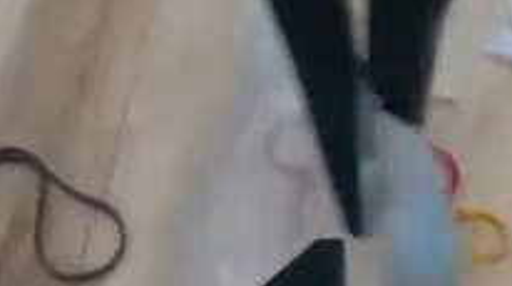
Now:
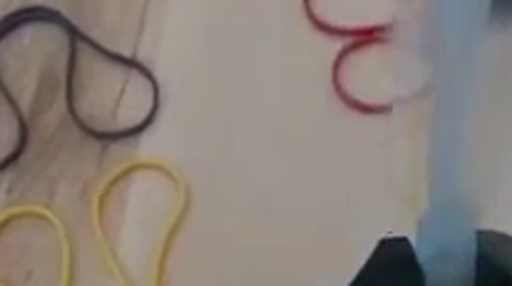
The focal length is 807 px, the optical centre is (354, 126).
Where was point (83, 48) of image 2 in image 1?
[53, 190]
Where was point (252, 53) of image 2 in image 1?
[217, 195]
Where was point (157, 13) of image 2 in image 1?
[127, 155]
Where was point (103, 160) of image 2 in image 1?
out of view
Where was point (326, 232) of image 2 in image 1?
out of view
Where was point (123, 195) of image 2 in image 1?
out of view
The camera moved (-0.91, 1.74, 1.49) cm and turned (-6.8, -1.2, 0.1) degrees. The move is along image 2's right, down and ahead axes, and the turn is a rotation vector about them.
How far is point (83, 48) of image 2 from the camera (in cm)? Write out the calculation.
Match in image 1: (53, 190)
Lens distortion: small
With the camera's turn undone = (53, 190) rotated by (6.8, 1.2, -0.1) degrees = (73, 94)
Shift in y = 94 - 48 = 46 px
Pixels from centre = 94 - 126 = -32 px
Depth = (focal length * move down - pixels from centre * move ahead) / shift = (807 * 1.74 - (-32) * 1.49) / 46 = (1404.18 - (-47.68)) / 46 = 1451.86 / 46 = 31.6 cm
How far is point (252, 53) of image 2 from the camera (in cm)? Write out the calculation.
Match in image 1: (217, 195)
Lens distortion: small
With the camera's turn undone = (217, 195) rotated by (6.8, 1.2, -0.1) degrees = (235, 99)
Shift in y = 99 - 53 = 46 px
Pixels from centre = 99 - 126 = -27 px
Depth = (focal length * move down - pixels from centre * move ahead) / shift = (807 * 1.74 - (-27) * 1.49) / 46 = (1404.18 - (-40.23)) / 46 = 1444.41 / 46 = 31.4 cm
